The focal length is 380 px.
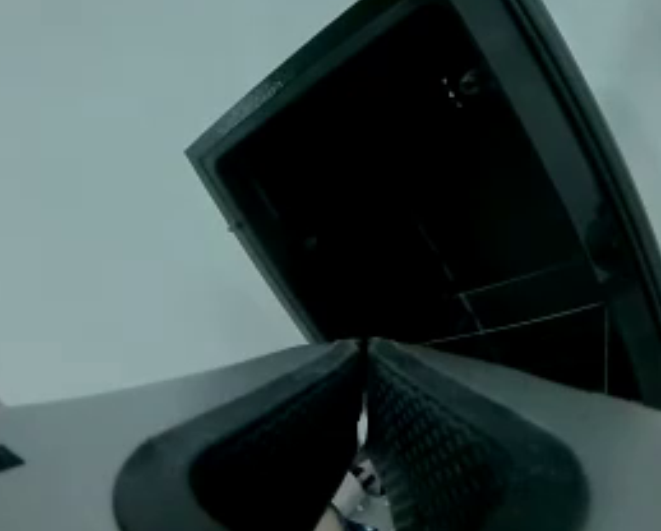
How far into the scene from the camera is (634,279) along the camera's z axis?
22.0 centimetres

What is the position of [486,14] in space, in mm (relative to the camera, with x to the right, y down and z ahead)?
(87, -136, 172)

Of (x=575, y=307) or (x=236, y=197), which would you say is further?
(x=575, y=307)

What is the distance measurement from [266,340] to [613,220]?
1.044 metres

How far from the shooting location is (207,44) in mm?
802

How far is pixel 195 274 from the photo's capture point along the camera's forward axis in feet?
3.493

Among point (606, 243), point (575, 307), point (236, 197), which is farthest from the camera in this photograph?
point (575, 307)

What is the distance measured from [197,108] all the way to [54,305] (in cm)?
59.9

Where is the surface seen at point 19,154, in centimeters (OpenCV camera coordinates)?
(-77.3, -21.8, 79.8)

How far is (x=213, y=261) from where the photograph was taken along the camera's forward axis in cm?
109.6

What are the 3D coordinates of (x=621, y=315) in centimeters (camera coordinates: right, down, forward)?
(20.9, 4.9, 24.8)

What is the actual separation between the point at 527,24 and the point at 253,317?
3.518 ft

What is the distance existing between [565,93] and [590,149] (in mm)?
37

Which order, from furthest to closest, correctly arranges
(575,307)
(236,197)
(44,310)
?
(44,310) → (575,307) → (236,197)

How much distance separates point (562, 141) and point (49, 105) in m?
1.137

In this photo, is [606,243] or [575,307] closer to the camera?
[606,243]

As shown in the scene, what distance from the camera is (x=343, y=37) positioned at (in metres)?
0.260

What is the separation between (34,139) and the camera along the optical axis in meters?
0.820

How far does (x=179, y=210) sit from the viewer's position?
41.41 inches

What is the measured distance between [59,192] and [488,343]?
103.6cm

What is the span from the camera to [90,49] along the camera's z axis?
905mm

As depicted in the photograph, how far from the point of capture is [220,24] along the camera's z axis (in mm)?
753

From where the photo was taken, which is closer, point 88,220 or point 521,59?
point 521,59
